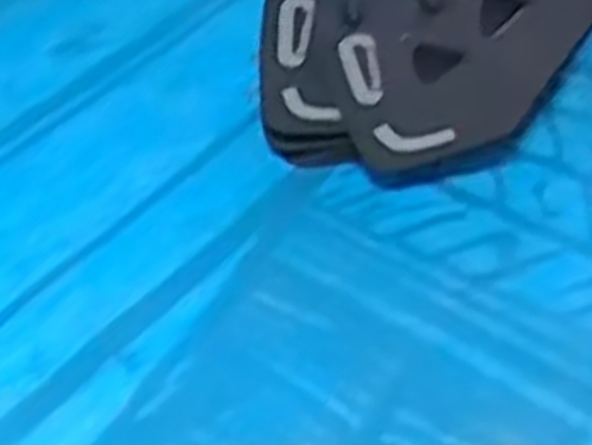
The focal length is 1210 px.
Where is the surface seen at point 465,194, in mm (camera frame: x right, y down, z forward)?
(75, -12, 531)

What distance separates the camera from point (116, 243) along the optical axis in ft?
1.749

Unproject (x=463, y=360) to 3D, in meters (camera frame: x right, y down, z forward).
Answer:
(0.063, 0.052, 0.455)

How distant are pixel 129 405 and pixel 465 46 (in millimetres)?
233

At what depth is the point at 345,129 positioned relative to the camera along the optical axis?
1.795 ft

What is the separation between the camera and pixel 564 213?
51.3 centimetres

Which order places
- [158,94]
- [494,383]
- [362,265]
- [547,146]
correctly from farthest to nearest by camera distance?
[158,94] > [547,146] > [362,265] > [494,383]

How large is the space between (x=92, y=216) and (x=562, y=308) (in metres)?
0.215

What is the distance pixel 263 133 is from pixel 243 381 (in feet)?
0.495

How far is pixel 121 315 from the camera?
0.492 m

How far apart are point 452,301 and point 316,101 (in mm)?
131

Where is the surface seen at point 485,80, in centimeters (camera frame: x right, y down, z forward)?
(8.8, -6.6, 55.6)

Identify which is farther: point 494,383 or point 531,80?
point 531,80

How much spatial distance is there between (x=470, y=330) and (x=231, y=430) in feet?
0.325

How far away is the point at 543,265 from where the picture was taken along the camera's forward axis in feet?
1.613

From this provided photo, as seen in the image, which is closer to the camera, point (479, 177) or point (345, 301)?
point (345, 301)

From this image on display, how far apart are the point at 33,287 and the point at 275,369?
124 mm

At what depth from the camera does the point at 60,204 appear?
0.563 m

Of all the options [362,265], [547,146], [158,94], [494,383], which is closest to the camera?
[494,383]

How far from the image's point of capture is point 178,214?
0.540m

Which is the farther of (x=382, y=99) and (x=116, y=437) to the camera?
(x=382, y=99)

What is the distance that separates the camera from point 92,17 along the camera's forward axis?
0.709 m

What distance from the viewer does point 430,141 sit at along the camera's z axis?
1.754 feet
